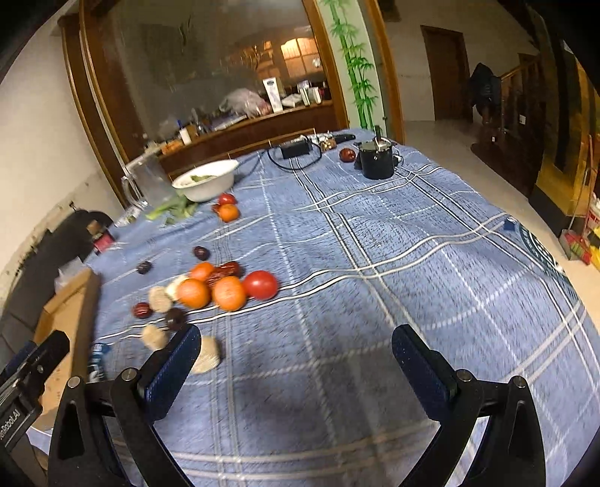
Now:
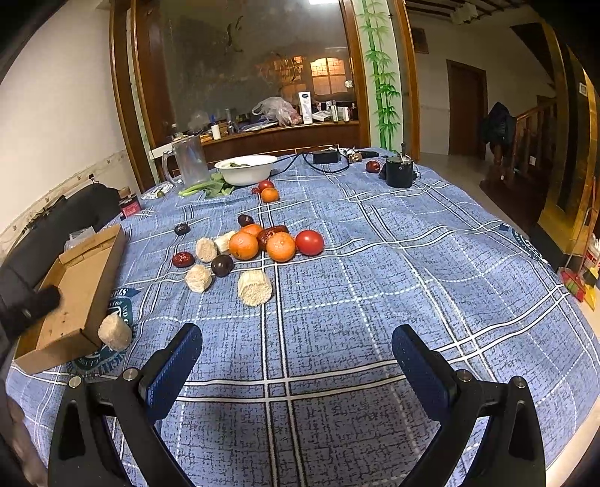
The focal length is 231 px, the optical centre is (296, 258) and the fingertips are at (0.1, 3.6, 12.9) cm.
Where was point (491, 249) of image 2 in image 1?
[495, 266]
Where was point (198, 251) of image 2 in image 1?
[152, 302]
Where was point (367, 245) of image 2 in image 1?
[331, 281]
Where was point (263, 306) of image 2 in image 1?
[214, 372]
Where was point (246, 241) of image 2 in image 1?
[194, 289]
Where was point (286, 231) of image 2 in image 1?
[234, 272]
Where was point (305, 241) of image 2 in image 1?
[255, 286]
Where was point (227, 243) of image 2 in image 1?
[177, 292]
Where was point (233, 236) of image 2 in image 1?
[181, 285]
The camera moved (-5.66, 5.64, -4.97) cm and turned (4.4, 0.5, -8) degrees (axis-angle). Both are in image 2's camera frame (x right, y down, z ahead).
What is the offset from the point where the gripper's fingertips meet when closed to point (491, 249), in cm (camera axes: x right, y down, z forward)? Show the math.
Same point in image 1: (495, 266)
Lens distortion: too large to triangulate
Depth by eye ≈ 20.8 cm
Right of the camera ≈ 24.1 cm
Down from the camera ≈ -1.1 cm
From the fingertips = (right, down, depth) − fingertips = (24.1, -1.1, 20.8) − (0.1, 3.6, 12.9) = (24.0, -4.7, 7.9) cm
Between the fingers? no
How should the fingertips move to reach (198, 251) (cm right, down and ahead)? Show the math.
Same point in image 1: (152, 302)
Lens distortion: too large to triangulate
Depth by eye ≈ 27.7 cm
Right of the camera ≈ -12.6 cm
Down from the camera ≈ -0.9 cm
From the fingertips = (right, down, depth) − fingertips = (-12.6, -0.9, 27.7) − (0.1, 3.6, 12.9) = (-12.7, -4.5, 14.8) cm
Between the fingers? no
